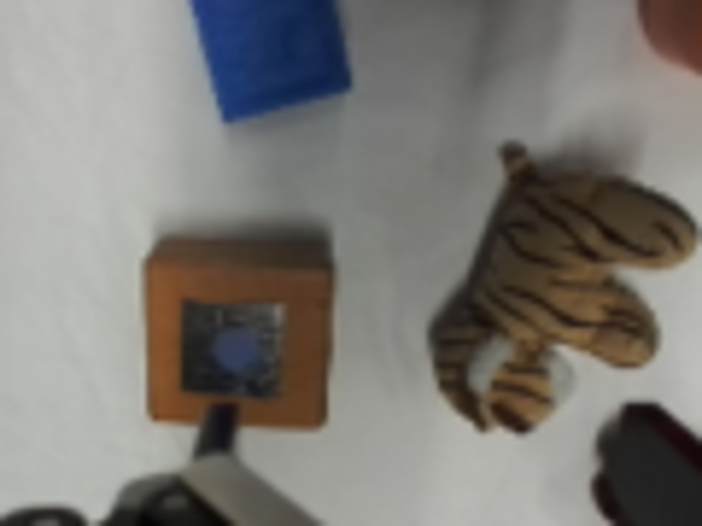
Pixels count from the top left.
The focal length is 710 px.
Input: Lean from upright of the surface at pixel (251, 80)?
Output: approximately 88 degrees
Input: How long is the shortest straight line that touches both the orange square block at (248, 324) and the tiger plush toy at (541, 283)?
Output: approximately 51 mm
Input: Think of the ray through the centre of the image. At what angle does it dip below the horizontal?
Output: approximately 74 degrees
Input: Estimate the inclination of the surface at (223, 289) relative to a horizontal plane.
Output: approximately 1 degree
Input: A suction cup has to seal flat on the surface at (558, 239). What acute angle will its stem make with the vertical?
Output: approximately 43 degrees
